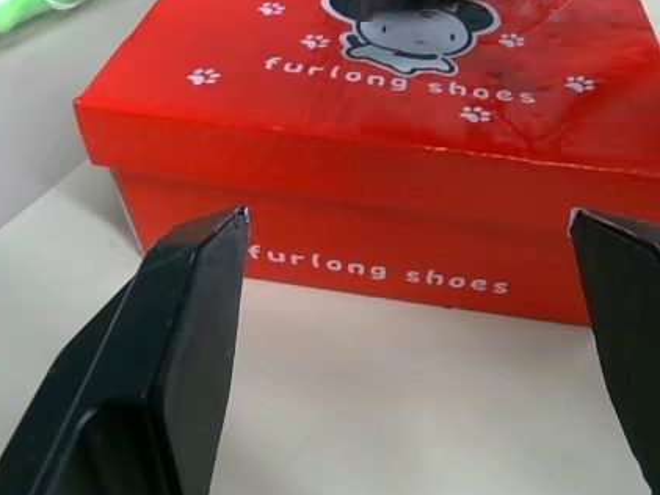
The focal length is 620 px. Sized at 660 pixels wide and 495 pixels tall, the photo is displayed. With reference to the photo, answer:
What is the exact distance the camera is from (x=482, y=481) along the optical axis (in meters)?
0.198

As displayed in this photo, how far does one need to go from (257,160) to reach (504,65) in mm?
92

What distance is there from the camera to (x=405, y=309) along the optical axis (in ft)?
0.790

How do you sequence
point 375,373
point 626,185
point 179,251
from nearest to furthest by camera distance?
point 179,251 < point 626,185 < point 375,373

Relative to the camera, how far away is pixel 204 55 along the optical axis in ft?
0.698

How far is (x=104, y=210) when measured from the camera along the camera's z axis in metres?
0.276

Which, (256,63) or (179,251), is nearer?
(179,251)

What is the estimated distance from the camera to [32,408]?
64 millimetres

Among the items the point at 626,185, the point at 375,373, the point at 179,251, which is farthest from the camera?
the point at 375,373

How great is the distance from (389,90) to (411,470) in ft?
0.402

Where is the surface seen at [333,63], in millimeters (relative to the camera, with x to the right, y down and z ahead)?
(1, -63, 210)

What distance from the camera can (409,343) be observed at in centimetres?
23.1

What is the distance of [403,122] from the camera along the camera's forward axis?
18.8 centimetres

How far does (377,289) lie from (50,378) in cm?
18.1

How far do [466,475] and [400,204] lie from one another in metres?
0.089

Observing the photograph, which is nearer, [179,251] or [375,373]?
[179,251]

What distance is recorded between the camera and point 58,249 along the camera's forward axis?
0.262 metres

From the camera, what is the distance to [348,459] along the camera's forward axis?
20.4cm

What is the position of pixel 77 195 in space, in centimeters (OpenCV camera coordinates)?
(-11.3, -2.4, 28.2)

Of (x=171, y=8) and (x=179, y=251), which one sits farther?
(x=171, y=8)

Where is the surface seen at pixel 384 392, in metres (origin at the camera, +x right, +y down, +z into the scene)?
(0.019, 0.050, 0.218)

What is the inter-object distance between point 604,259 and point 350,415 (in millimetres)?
138

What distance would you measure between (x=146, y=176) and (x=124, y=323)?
159 millimetres
